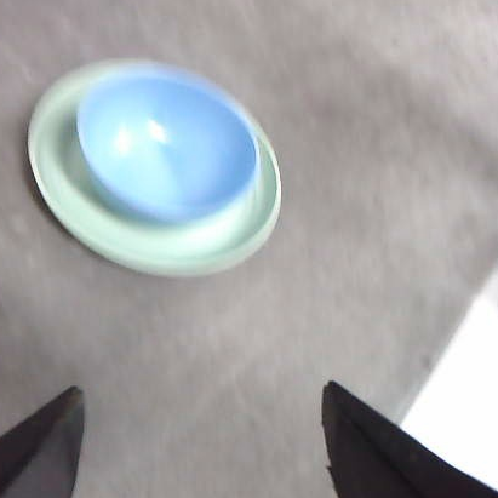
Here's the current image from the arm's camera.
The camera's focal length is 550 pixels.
> If this photo were rotated a quarter turn anticlockwise, which part would the blue bowl at pixel (170, 147) end up in, bottom or top?
bottom
> Suppose the image is cut in two down the middle and only the left piece is saved. Is the part of the blue bowl at pixel (170, 147) in the saved piece?
yes
